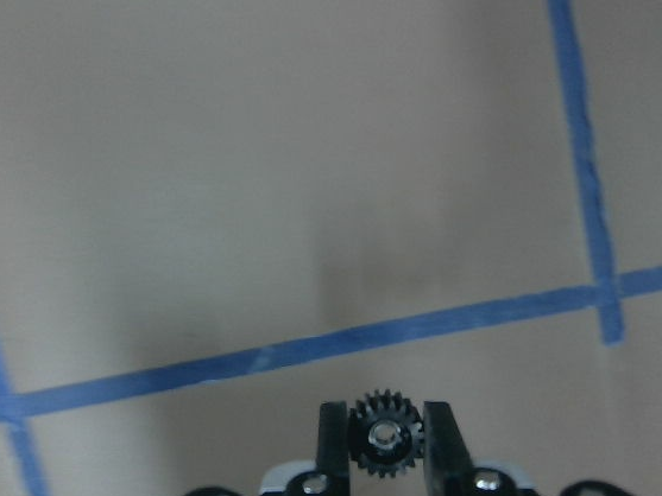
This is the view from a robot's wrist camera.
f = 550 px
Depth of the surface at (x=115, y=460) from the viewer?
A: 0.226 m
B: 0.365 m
A
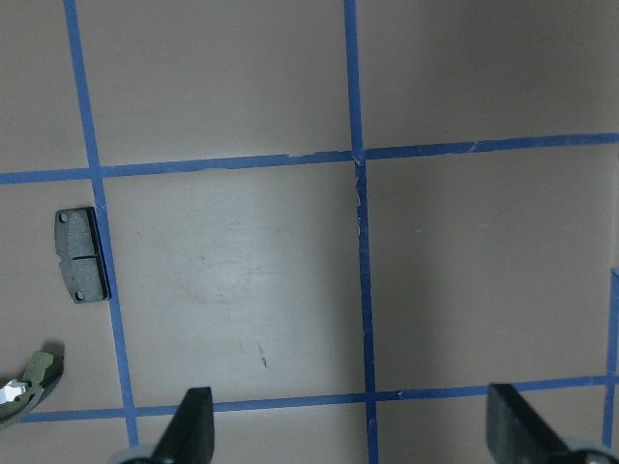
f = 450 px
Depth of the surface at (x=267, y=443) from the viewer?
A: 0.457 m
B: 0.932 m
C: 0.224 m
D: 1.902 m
A
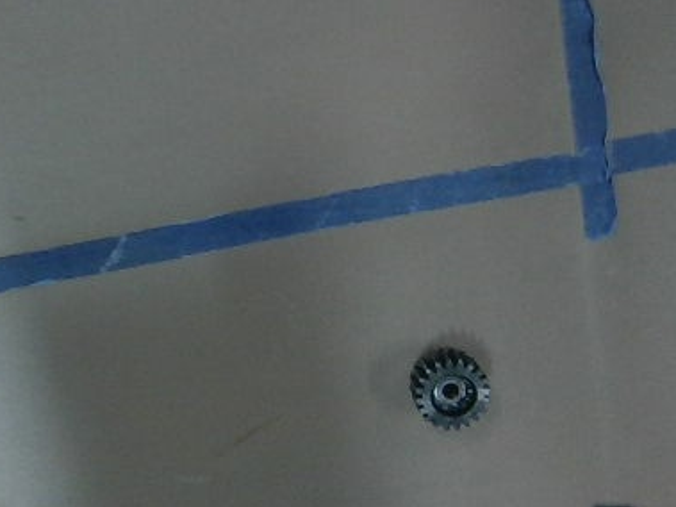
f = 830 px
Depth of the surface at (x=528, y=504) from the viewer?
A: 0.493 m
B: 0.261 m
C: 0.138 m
B
